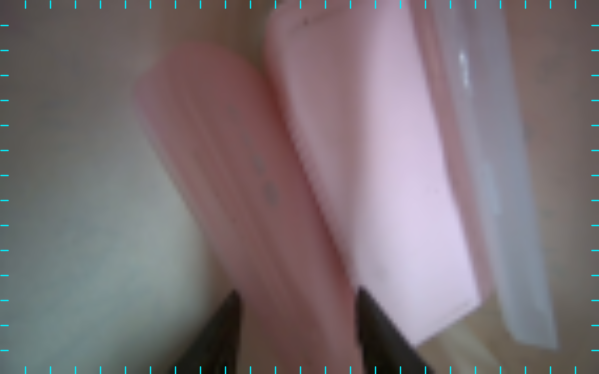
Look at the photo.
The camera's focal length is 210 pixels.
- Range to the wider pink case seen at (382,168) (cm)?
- around 10.1 cm
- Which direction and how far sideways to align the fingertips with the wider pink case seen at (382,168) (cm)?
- 4.1 cm right
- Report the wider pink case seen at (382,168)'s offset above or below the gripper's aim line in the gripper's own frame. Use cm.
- 4.9 cm up
